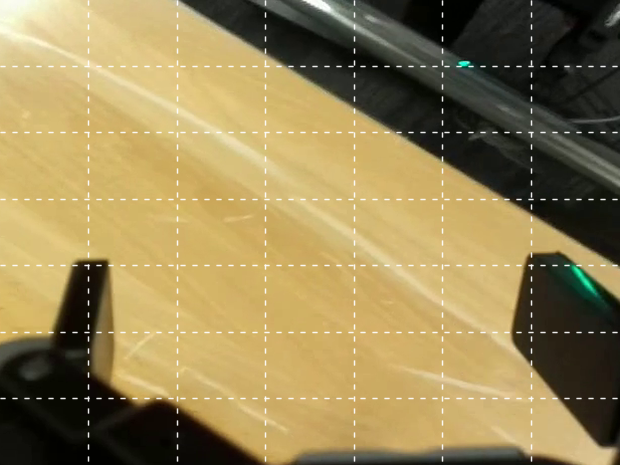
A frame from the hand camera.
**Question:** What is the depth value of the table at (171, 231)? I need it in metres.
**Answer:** 0.465 m

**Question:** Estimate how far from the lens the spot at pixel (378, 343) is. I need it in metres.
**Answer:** 0.460 m

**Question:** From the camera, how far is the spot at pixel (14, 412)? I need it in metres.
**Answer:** 0.100 m

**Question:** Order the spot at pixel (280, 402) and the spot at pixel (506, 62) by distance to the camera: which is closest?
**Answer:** the spot at pixel (280, 402)

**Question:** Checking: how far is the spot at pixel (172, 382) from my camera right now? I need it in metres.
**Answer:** 0.464 m

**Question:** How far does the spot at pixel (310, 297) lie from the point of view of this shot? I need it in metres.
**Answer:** 0.462 m

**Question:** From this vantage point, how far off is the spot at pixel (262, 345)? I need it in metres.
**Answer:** 0.463 m

